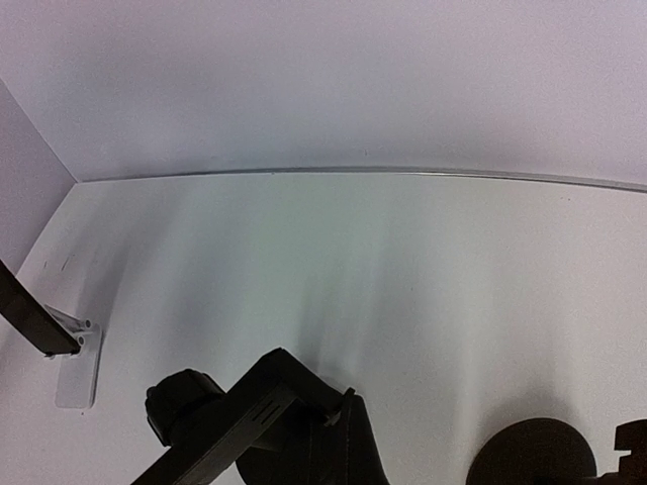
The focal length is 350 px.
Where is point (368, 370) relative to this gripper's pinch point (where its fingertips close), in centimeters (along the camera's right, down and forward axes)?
(4.5, 5.8, 19.1)

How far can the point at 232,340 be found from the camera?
0.33 meters

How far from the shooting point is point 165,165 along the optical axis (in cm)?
54.1

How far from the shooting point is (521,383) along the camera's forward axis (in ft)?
0.80

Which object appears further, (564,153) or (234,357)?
(564,153)

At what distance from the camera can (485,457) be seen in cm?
21.2

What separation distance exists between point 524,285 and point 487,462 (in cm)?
17.0

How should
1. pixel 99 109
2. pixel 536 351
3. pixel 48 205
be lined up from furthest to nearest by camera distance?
1. pixel 48 205
2. pixel 99 109
3. pixel 536 351

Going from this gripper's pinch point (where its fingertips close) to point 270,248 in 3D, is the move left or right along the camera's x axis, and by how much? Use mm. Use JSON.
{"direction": "left", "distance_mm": 51}

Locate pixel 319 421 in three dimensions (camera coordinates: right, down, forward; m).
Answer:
(0.001, 0.047, 0.083)

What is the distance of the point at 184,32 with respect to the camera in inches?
13.35

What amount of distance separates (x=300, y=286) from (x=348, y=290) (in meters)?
0.05

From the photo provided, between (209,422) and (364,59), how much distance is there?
0.36 meters

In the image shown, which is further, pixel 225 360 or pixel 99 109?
pixel 99 109

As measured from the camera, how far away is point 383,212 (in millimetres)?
385

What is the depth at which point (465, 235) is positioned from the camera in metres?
0.34

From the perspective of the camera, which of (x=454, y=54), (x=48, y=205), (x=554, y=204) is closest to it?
(x=454, y=54)

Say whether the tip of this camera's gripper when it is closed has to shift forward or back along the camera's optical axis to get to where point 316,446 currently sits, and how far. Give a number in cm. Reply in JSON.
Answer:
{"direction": "back", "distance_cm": 2.0}

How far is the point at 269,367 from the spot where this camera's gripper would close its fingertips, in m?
0.02

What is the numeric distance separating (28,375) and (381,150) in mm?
580

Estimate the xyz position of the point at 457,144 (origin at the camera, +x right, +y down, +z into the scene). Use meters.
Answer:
(0.175, -0.122, 0.397)

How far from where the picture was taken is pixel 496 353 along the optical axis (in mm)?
265

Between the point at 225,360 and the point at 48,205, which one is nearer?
the point at 225,360

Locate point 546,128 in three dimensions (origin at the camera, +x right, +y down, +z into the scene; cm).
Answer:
(27.6, -13.7, 33.9)

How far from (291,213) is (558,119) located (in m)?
0.34

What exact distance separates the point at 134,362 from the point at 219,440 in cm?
31.9

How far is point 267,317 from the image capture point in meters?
0.34
